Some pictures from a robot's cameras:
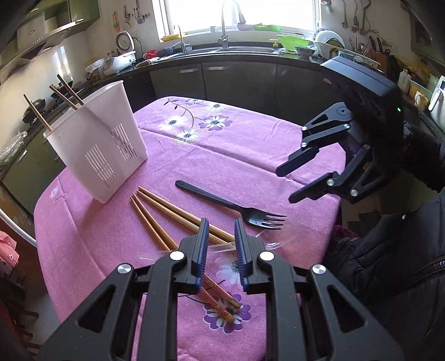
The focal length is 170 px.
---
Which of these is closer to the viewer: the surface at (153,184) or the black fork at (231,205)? Depth-wise, of the surface at (153,184) and the black fork at (231,205), the nearer is the black fork at (231,205).
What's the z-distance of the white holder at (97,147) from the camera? Relative to the camera, the white holder at (97,147) sits at a depth of 20.0 centimetres.
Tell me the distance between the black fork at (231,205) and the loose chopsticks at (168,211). The direct distance between the black fork at (231,205) and the loose chopsticks at (168,211) works out to 8.4 centimetres.
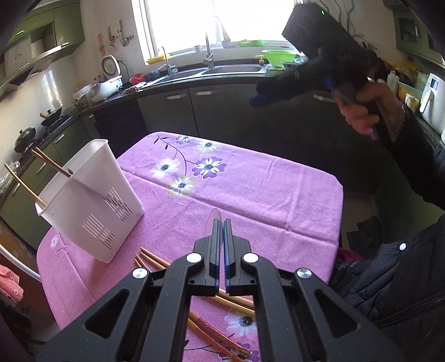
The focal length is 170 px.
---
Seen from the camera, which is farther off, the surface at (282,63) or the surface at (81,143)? Between the surface at (282,63) and the surface at (81,143), the one lying at greater depth is the surface at (81,143).
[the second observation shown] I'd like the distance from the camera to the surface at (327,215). The surface at (327,215) has a depth from the camera of 24.8 centimetres.
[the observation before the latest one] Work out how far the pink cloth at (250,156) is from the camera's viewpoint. Looking through the camera, the pink cloth at (250,156) is about 28.5 centimetres away.
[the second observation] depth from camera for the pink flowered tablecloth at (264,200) From the lens, the pink flowered tablecloth at (264,200) is about 29.1 centimetres away.
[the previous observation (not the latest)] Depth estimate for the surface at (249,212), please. The surface at (249,212) has a depth from the camera of 21.4 centimetres.
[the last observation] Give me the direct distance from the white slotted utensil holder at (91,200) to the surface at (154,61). The Euclidean distance from the white slotted utensil holder at (91,200) to the surface at (154,61) measures 157.7 centimetres.
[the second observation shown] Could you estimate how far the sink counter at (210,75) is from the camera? Seen from the camera, the sink counter at (210,75) lies at a depth of 80.1 centimetres.
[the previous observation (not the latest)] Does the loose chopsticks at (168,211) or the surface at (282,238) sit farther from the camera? Between the loose chopsticks at (168,211) and the surface at (282,238), the more distant from the lens is the loose chopsticks at (168,211).
